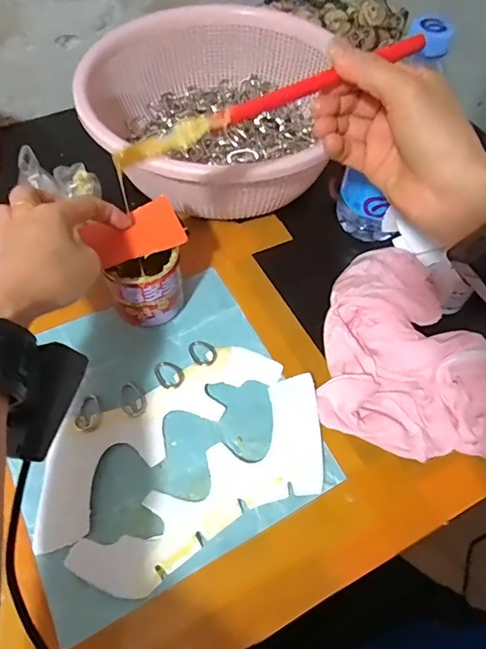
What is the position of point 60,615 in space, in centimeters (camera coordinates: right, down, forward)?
(-11.8, 18.8, 31.1)

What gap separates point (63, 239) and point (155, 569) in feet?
0.739

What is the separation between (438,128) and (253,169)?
157 millimetres

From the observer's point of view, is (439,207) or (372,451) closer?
(439,207)

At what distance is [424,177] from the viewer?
0.986 feet

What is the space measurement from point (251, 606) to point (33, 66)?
59.7cm

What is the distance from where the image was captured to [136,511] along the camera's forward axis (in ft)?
1.134

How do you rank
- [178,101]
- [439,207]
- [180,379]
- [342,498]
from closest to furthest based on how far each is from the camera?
[439,207]
[342,498]
[180,379]
[178,101]

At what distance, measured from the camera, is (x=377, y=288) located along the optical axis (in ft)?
1.389

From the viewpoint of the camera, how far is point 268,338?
0.426 metres

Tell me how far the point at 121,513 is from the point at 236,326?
178 mm

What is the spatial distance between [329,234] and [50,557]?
1.256 ft

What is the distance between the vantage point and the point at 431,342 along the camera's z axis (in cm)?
39.2

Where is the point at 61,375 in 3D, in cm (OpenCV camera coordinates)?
(-11.1, 3.1, 29.4)

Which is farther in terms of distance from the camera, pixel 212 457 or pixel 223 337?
pixel 223 337

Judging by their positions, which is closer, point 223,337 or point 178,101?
point 223,337

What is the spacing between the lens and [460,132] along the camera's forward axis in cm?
28.3

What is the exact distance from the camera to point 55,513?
13.50 inches

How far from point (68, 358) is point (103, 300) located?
0.163 meters

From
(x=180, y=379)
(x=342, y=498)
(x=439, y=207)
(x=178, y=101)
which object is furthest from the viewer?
(x=178, y=101)

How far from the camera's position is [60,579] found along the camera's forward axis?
32.1cm

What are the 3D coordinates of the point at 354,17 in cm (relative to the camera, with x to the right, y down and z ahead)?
(13.5, -36.9, 57.9)

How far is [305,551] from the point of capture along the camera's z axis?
0.335 metres
